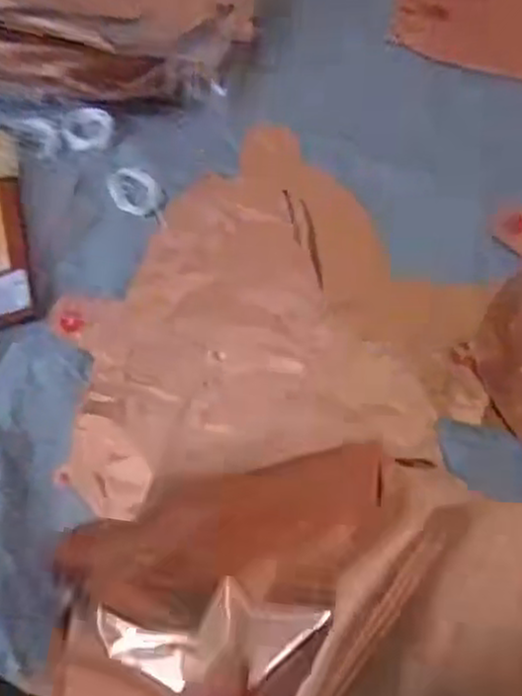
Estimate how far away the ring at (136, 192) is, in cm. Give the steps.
Edges: (108, 193), (164, 193)
Real size ≈ 3.8 cm
Size in pixels = 164 - 108 = 56 px
Focal length ≈ 740 px
Depth = focal length · real size / size in pixels = 740 · 3.8 / 56 = 50.2 cm
